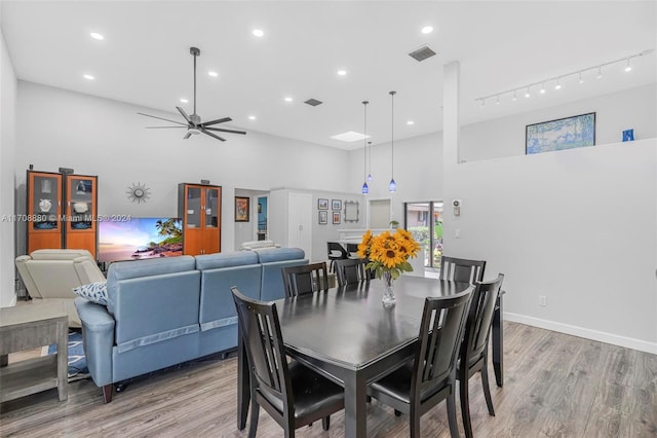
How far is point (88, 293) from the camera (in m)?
2.59
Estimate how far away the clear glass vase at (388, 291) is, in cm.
227.6
